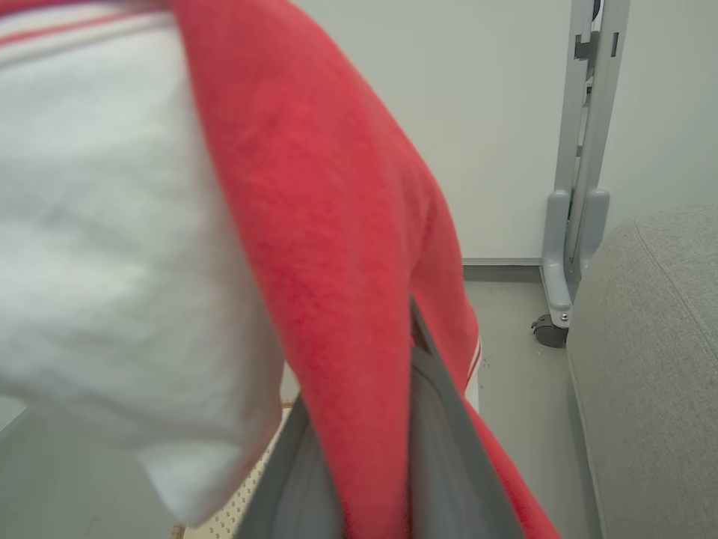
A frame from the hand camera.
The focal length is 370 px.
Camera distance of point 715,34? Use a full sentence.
Measured from the camera, point 715,34 is 51.2 centimeters away.
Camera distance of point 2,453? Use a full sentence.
Measured from the camera, point 2,453 is 70.7 centimeters away.
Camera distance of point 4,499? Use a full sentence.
Measured from the camera, point 4,499 is 62.0 centimeters away.
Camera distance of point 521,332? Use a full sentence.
Measured from the camera, point 521,332 is 72.3 centimeters away.
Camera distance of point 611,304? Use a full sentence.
Measured from the camera, point 611,304 is 37.9 centimeters away.
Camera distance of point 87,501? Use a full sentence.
Measured from the camera, point 87,501 is 59.5 centimeters away.
